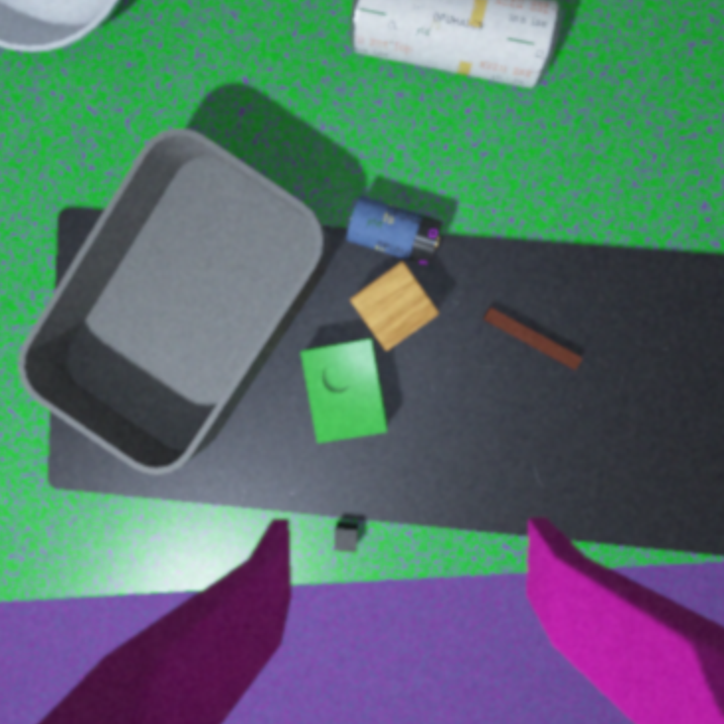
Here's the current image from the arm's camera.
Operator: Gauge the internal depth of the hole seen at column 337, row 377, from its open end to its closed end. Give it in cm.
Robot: 0.4
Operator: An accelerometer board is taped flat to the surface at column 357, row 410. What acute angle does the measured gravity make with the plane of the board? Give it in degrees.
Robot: 90
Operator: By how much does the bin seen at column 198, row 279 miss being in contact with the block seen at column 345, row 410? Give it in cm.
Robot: 2.0
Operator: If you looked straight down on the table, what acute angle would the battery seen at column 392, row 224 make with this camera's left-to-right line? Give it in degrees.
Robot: 18
